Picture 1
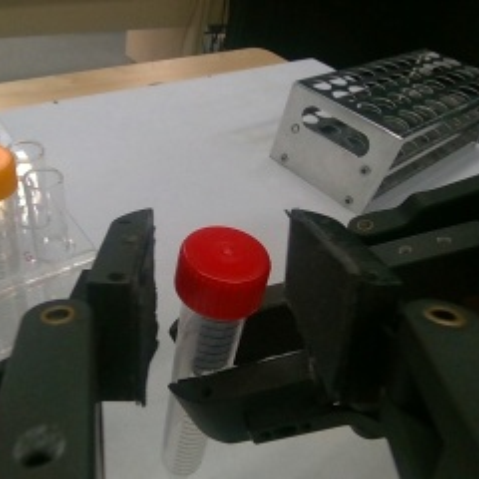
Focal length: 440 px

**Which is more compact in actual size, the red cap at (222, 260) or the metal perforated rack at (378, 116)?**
the red cap

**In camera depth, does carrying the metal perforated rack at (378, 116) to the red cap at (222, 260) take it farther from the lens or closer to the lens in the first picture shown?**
closer

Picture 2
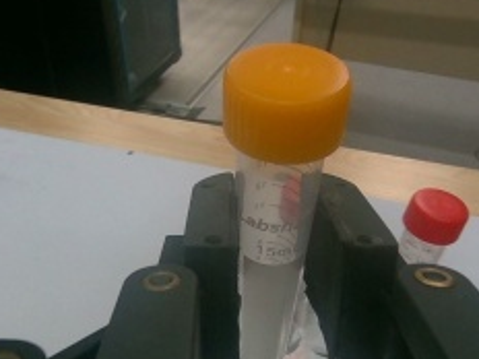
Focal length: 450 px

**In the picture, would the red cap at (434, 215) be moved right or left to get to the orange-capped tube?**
left

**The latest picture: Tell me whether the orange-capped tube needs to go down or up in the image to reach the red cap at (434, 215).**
down

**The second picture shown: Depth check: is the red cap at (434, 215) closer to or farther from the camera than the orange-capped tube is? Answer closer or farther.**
farther

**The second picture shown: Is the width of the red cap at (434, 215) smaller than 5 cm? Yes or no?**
yes

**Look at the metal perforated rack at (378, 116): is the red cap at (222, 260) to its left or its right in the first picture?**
left

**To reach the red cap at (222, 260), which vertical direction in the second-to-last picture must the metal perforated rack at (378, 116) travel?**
down

